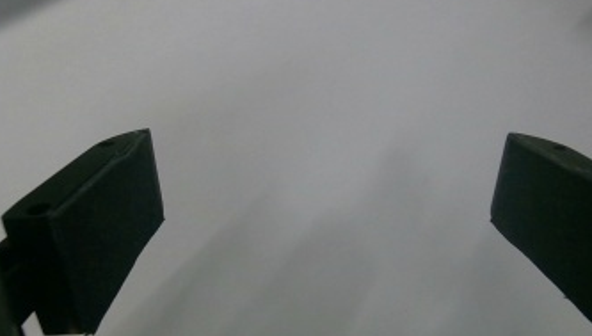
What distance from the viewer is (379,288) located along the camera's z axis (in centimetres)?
12.6

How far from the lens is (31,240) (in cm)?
6.3

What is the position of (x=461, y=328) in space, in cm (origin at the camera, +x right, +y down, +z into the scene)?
(5.2, 5.0, 12.2)

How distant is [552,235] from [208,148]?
0.11 m

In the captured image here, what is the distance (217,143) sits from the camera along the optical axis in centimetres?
14.8

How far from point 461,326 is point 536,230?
0.05 meters

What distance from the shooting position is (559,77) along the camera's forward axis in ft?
0.59

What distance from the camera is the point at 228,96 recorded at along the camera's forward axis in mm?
159

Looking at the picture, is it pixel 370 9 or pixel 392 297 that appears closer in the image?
pixel 392 297

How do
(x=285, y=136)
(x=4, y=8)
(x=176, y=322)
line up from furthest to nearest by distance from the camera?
(x=4, y=8) → (x=285, y=136) → (x=176, y=322)

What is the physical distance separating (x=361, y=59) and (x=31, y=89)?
14.0cm

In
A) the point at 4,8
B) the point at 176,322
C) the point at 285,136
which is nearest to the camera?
the point at 176,322

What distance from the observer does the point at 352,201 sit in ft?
0.46

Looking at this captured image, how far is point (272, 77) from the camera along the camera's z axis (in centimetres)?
16.6

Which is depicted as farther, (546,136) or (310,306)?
(546,136)

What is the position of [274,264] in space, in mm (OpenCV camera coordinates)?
(-7, 31, 128)

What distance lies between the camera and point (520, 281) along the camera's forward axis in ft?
0.43

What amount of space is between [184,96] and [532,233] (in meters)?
0.13

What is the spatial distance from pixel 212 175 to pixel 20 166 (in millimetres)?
69

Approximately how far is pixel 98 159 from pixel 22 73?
112 millimetres

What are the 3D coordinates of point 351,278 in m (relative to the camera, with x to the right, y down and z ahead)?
(0.018, 0.036, 0.127)

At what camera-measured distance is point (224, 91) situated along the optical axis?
16.1 cm

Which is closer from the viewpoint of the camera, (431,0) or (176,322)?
(176,322)
